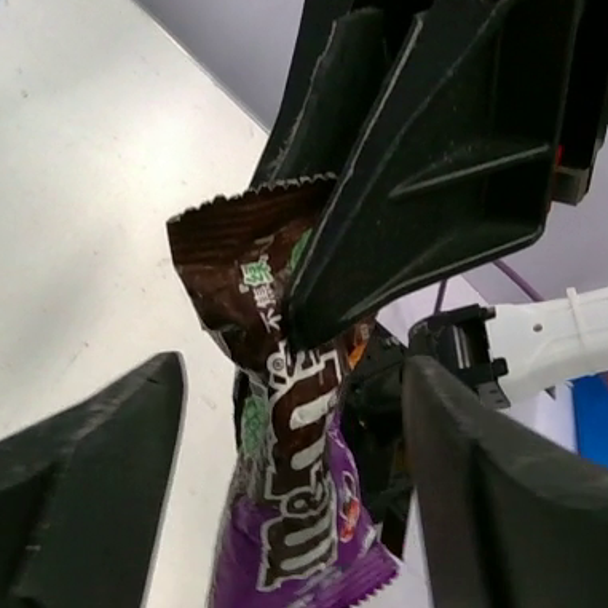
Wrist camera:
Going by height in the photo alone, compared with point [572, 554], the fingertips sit higher.
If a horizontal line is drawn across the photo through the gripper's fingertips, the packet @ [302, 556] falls below it.
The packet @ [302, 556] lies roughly 43 millimetres from the fingertips.
